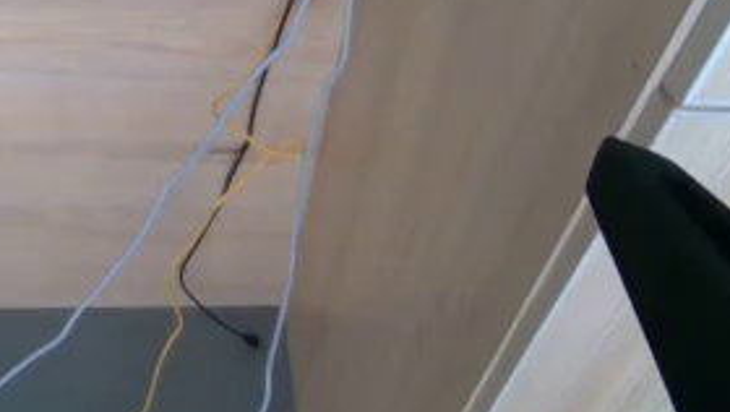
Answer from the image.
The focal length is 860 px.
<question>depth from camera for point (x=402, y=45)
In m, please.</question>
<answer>0.773 m.</answer>
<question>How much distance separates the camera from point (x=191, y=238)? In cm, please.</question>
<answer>117.3 cm.</answer>
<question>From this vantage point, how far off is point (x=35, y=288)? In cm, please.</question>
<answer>119.1 cm.</answer>
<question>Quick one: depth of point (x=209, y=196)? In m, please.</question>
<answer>1.123 m.</answer>
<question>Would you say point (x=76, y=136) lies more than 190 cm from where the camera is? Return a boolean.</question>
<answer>False</answer>
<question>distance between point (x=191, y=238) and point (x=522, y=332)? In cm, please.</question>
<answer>71.4 cm.</answer>
